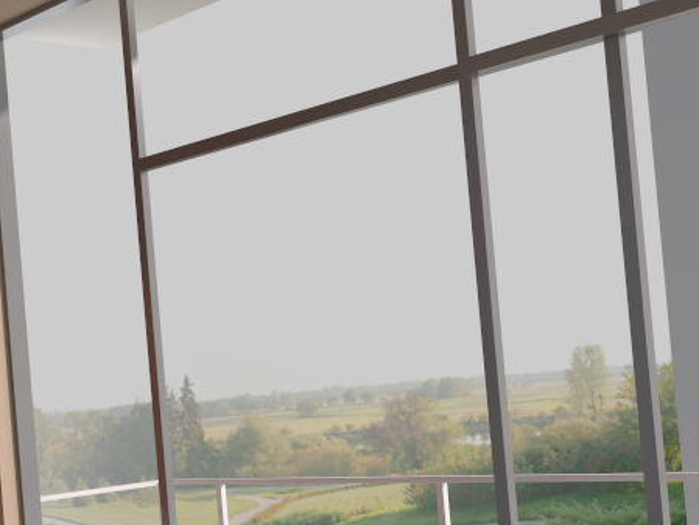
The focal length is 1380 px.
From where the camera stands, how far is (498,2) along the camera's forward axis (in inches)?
942

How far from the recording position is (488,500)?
23134 millimetres

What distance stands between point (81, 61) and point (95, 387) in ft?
17.8

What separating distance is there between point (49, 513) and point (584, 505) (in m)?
8.97

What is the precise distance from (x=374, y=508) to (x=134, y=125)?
59.5 ft

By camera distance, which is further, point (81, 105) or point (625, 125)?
point (81, 105)

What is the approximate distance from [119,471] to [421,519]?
511cm

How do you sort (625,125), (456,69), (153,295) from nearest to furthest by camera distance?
(625,125) < (456,69) < (153,295)

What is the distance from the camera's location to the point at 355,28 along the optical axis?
23.6 m

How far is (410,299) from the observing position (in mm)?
23313

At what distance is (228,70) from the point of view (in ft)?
76.7

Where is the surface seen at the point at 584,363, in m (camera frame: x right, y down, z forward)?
(3.98, 1.72, 23.51)

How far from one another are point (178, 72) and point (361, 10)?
3.28 m

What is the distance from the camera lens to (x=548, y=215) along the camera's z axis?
23.7 meters

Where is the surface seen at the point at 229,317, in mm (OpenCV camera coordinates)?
(-2002, 912, 22989)

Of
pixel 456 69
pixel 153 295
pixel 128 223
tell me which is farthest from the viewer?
pixel 128 223

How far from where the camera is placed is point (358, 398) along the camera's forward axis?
2308 cm

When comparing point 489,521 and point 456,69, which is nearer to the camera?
point 456,69

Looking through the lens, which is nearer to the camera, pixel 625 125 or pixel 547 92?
pixel 625 125

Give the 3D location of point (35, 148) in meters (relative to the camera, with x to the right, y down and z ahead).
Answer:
(-5.23, -1.89, 22.91)

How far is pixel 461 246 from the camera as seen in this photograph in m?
23.5

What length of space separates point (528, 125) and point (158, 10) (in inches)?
716

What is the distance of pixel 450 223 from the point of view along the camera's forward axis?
77.1 ft
